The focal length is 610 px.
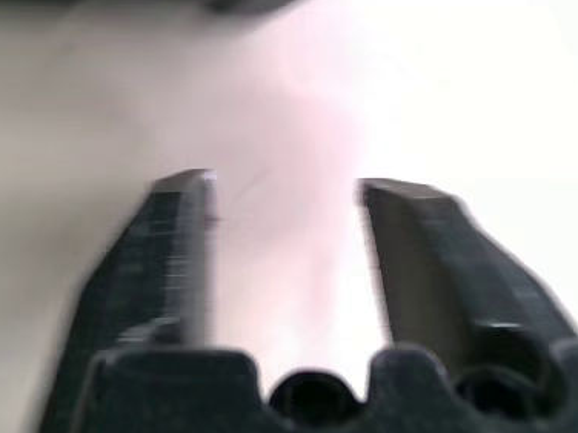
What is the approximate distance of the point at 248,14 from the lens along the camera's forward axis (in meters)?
0.147

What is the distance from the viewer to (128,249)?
83mm

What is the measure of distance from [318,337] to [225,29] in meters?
0.074

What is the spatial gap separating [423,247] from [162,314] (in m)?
0.036

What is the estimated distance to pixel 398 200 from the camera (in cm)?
10.2

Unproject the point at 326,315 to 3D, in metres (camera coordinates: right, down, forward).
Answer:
(0.008, 0.022, 0.138)

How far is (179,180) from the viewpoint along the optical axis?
113 mm

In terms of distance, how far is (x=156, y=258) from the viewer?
0.079 meters

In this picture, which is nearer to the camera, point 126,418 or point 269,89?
point 126,418

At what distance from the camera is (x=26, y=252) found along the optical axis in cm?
9.6

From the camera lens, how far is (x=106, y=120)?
0.115m

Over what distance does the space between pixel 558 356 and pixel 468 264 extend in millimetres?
16

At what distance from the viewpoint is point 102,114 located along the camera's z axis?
114 millimetres

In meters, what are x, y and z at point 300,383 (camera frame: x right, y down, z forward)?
(0.001, 0.017, 0.065)

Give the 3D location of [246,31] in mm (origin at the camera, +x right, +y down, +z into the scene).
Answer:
(-10, -46, 146)

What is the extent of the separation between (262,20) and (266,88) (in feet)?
0.061

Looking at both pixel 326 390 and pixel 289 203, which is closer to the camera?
pixel 326 390

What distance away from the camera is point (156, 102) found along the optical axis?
0.124 meters

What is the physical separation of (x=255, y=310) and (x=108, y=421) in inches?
2.79

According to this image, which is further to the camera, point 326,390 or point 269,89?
point 269,89
